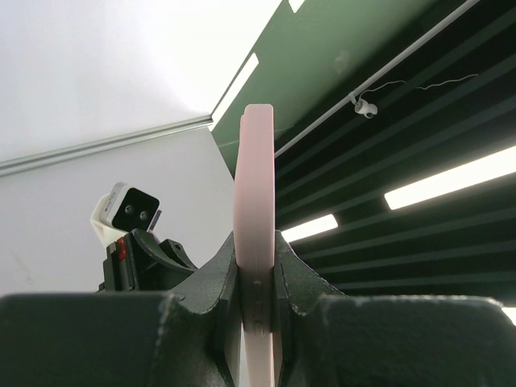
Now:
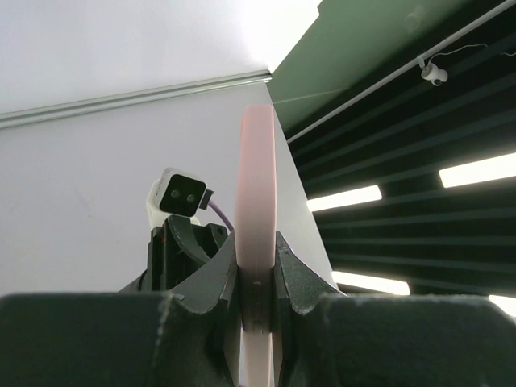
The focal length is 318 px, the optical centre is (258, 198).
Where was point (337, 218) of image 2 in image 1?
[299, 250]
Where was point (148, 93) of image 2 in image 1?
[89, 145]
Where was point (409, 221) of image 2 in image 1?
[366, 244]
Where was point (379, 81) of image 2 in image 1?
[320, 118]
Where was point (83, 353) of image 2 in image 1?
on the gripper
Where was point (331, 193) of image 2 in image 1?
[290, 226]
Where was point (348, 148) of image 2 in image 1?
[300, 182]
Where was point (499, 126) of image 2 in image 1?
[428, 149]
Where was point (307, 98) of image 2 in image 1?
hidden
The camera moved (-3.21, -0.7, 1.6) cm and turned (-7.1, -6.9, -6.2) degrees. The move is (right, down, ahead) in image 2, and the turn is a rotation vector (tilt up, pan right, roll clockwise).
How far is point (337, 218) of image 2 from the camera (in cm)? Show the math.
In image 1: (299, 250)
Lens distortion: small
With the camera's turn undone = (299, 250) rotated by (7.1, 6.9, 6.2) degrees = (334, 217)
Parallax in x = 334 - 337 = -3 px, too small to triangulate
Depth ≈ 345.3 cm
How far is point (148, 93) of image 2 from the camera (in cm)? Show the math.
In image 1: (89, 145)
Lens distortion: small
With the camera's turn undone = (89, 145) rotated by (7.1, 6.9, 6.2) degrees = (139, 92)
Parallax in x = 139 - 148 = -9 px, too small to triangulate
Depth ≈ 90.3 cm
